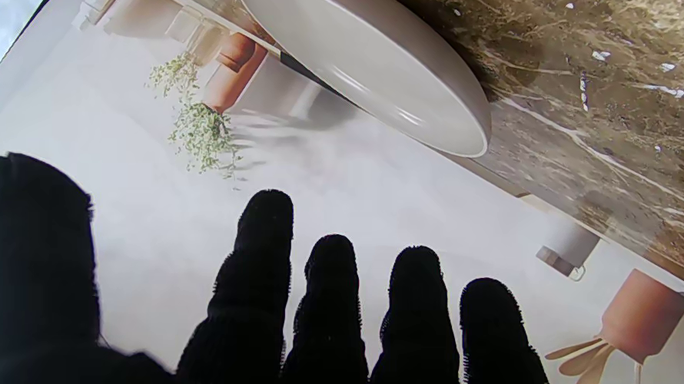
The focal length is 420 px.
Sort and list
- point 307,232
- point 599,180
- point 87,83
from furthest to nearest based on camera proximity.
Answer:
point 87,83
point 307,232
point 599,180

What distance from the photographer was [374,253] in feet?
2.314

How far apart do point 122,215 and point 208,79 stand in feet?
1.118

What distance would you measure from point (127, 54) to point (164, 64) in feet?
0.407

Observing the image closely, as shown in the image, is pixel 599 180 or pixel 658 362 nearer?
pixel 599 180

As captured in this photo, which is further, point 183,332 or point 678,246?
point 183,332

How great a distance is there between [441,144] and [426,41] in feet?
0.609

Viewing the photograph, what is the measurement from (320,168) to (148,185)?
1.239 ft

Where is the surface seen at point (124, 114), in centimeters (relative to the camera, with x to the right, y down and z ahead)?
(-49.4, -17.6, 90.2)

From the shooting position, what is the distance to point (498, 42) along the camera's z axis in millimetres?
267

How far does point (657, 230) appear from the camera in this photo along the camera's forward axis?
42.0 cm

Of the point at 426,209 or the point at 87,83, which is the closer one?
the point at 426,209

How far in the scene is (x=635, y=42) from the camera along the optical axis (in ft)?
0.642

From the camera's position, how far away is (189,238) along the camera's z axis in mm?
795

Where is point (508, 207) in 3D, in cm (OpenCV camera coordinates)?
(25.0, 2.3, 67.1)

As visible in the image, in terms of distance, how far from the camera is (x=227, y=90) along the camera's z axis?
843 mm

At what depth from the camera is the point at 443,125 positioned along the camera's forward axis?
40.3 cm

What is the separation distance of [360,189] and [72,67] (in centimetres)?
81.5

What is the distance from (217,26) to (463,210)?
636mm

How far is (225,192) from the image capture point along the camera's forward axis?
798mm

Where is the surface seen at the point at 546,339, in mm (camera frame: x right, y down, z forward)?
(281, 204, 622)

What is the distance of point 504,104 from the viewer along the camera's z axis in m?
0.351

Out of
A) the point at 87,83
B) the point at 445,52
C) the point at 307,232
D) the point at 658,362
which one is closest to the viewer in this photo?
the point at 445,52
